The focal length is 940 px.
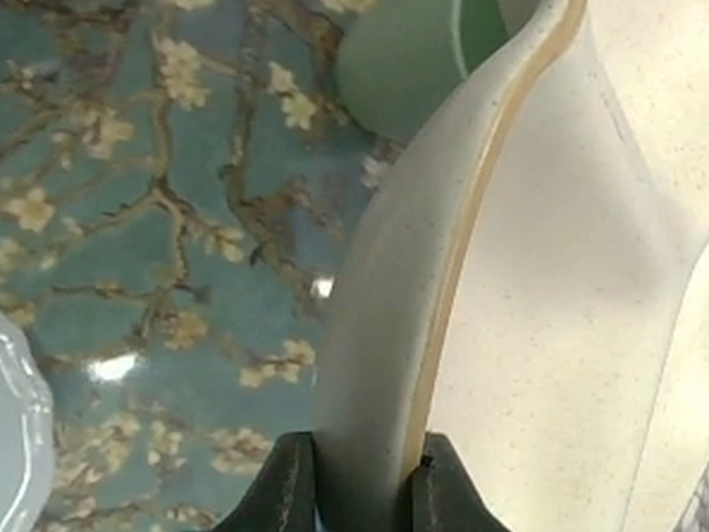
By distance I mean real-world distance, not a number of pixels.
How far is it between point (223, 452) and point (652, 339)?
0.236 m

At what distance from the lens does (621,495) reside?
0.681ft

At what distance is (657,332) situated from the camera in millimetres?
202

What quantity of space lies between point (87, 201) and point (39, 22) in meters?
0.065

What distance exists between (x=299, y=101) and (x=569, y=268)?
0.232 meters

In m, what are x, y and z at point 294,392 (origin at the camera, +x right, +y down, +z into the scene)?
(-0.025, 0.055, 0.407)

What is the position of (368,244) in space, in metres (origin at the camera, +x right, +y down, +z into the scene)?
(0.002, -0.003, 0.137)

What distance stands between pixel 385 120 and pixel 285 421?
135 millimetres

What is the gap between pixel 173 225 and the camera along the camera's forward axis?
375mm

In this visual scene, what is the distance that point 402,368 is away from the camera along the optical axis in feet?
0.397

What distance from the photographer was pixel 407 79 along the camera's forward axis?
34.1 cm

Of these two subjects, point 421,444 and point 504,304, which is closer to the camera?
point 421,444

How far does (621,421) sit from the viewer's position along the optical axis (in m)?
0.203

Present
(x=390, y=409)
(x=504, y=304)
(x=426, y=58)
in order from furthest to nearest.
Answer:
1. (x=426, y=58)
2. (x=504, y=304)
3. (x=390, y=409)

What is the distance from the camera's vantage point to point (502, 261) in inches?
6.87

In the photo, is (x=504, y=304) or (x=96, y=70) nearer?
(x=504, y=304)

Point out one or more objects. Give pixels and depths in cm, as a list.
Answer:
- beige bowl (645, 232): 19.0 cm

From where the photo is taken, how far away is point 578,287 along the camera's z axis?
18.7 centimetres
